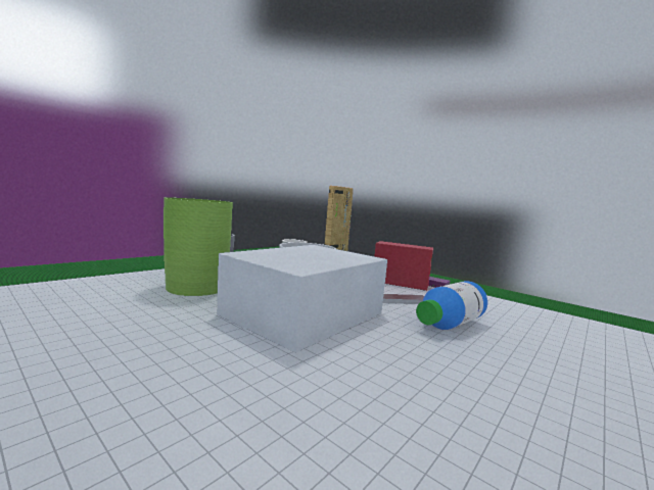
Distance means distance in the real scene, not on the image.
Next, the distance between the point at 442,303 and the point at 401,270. 23cm.
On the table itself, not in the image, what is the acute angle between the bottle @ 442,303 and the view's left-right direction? 41°.
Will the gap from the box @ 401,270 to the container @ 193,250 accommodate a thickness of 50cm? Nope.
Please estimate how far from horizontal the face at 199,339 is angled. 0°.
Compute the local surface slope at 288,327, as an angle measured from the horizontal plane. 90°.
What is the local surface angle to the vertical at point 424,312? 0°.
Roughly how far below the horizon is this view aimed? 8°.
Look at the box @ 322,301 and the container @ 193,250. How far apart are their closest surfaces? 7cm.
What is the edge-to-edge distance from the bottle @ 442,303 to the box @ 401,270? 12cm.
